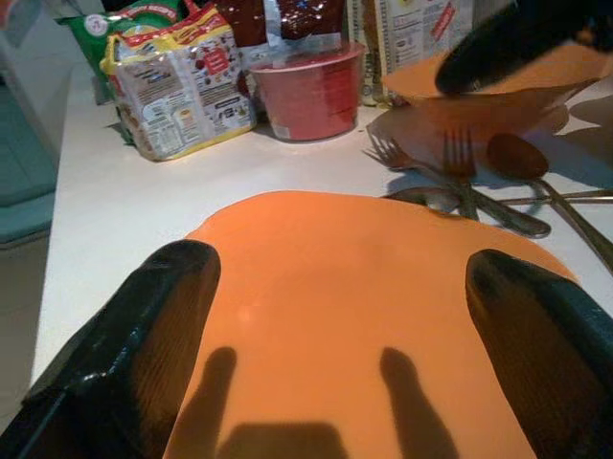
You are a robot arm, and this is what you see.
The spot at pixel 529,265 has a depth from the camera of 0.084 metres.
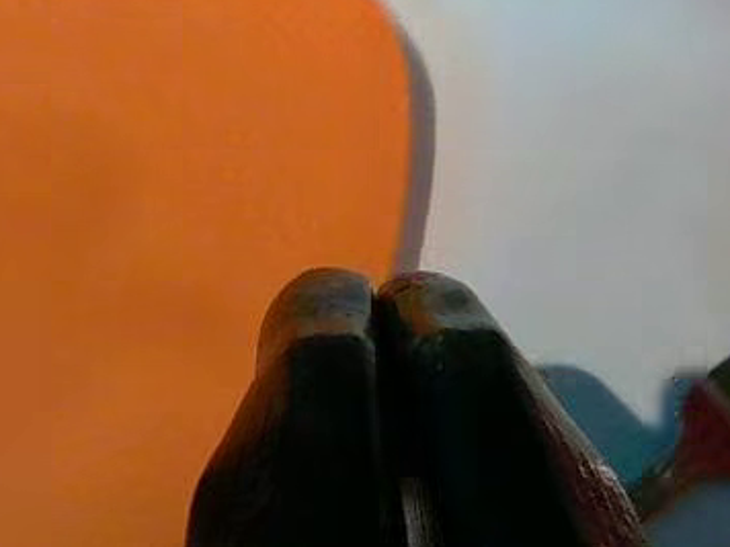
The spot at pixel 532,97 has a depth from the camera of 0.239 metres.
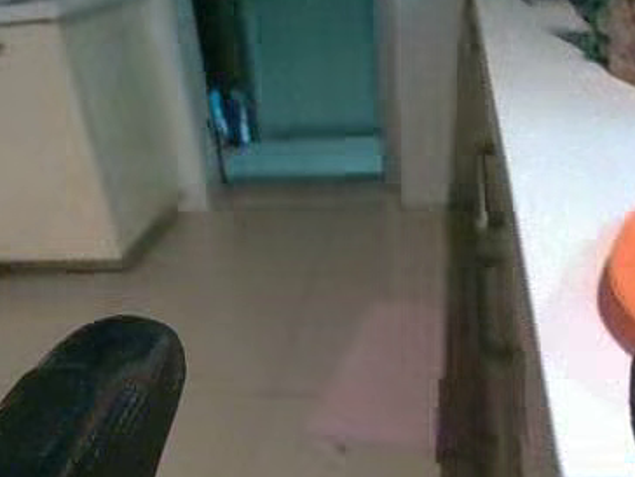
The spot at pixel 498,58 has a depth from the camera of 0.695 metres.
